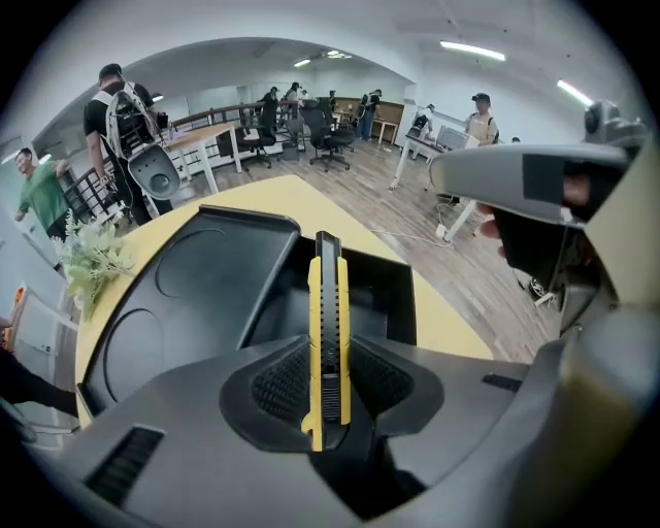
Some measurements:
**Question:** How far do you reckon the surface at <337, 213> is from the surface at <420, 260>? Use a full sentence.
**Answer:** Measured in 3D, the distance from the surface at <337, 213> to the surface at <420, 260> is 1.2 m.

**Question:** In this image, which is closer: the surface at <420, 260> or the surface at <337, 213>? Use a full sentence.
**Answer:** For the surface at <420, 260> versus the surface at <337, 213>, closer to the camera is the surface at <337, 213>.

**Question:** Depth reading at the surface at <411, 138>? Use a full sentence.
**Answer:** The surface at <411, 138> lies at roughly 1.4 m from the camera.

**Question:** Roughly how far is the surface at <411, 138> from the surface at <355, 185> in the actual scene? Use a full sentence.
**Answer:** Measured point to point, the surface at <411, 138> and the surface at <355, 185> are 0.9 m apart.

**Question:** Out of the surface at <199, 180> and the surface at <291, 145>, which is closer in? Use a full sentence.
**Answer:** In the depth comparison of the surface at <199, 180> and the surface at <291, 145>, the closer one is the surface at <199, 180>.

